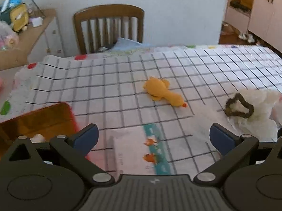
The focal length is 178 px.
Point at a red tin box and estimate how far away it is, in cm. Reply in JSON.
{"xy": [35, 124], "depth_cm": 30.5}
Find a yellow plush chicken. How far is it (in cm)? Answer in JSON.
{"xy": [163, 92], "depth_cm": 41.1}
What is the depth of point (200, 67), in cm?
53.7
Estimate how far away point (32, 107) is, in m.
0.369
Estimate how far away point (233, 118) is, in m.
0.365
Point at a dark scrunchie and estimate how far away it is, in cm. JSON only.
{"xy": [239, 108], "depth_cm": 35.9}
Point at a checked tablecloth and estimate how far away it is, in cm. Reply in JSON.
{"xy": [180, 67], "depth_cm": 53.0}
